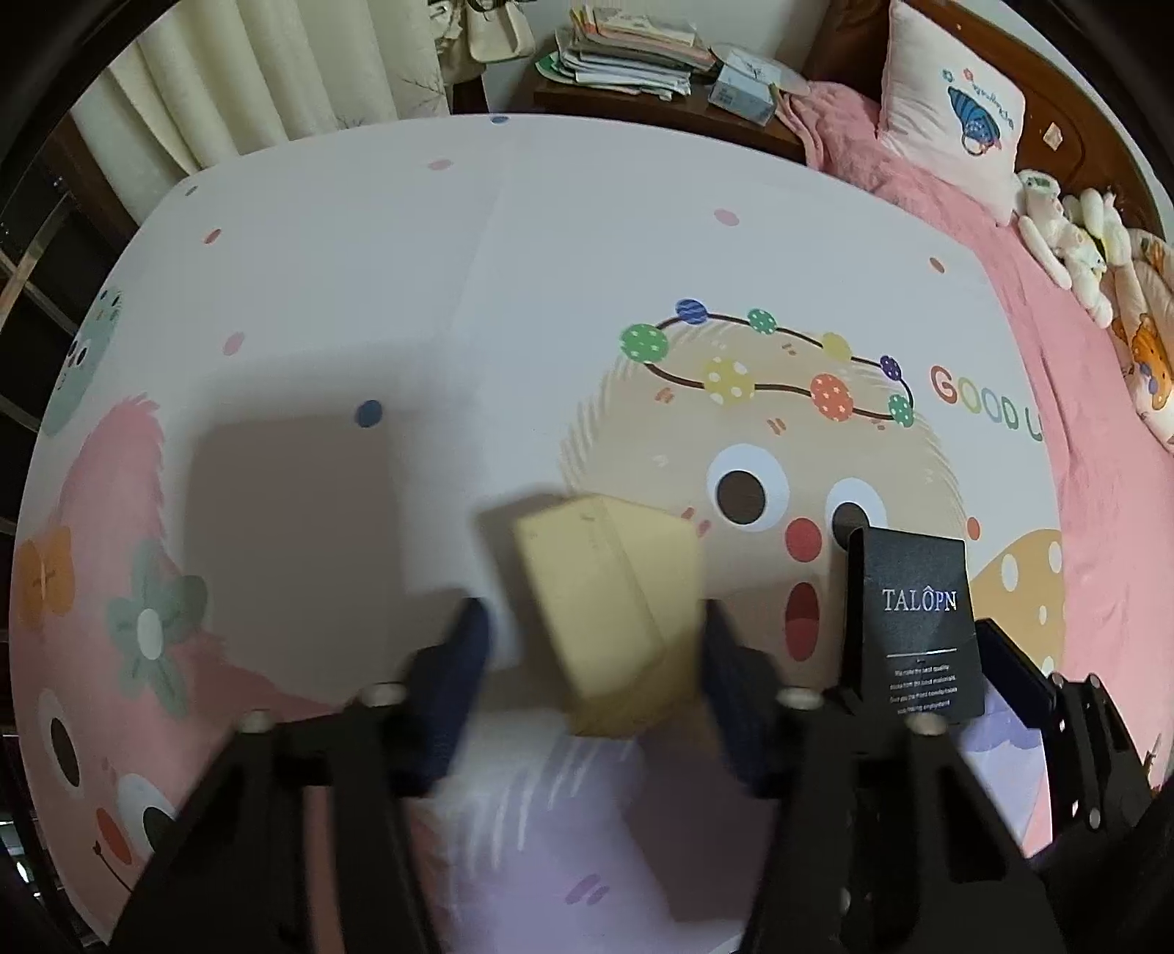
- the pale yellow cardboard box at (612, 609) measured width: 4.1 centimetres
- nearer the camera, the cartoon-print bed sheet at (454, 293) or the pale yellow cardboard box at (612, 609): The pale yellow cardboard box
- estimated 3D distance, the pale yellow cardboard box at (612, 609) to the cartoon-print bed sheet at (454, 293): 12.9 centimetres
